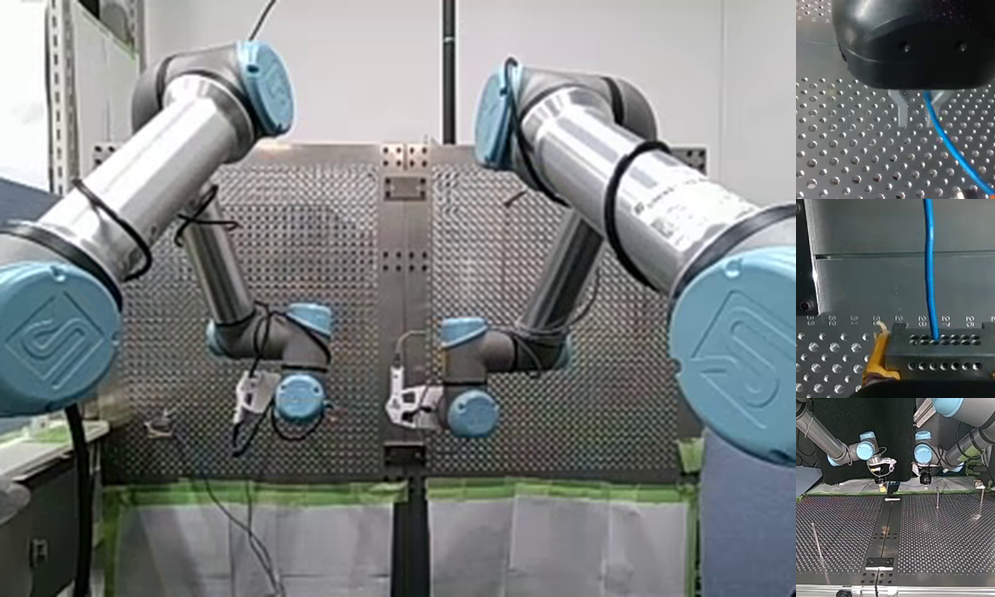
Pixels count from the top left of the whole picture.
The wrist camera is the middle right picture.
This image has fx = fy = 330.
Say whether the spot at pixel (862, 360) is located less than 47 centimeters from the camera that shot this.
yes
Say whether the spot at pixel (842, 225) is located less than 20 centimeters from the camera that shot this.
no
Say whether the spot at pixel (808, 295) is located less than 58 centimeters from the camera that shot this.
yes
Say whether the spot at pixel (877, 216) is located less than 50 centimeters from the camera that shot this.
yes
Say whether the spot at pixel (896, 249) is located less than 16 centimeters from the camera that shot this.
no
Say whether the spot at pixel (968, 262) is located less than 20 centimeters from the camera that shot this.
no
